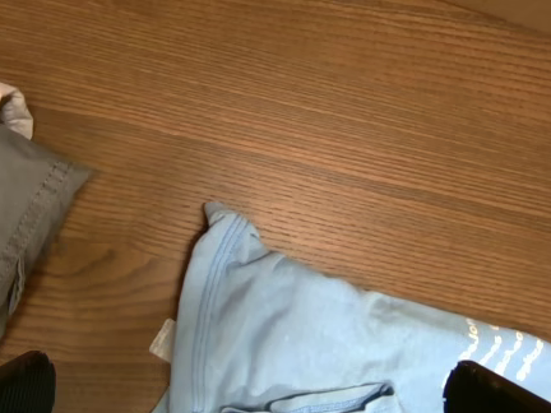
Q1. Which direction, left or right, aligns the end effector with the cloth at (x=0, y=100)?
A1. Left.

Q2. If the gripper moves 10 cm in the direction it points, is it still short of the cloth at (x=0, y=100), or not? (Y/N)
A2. Y.

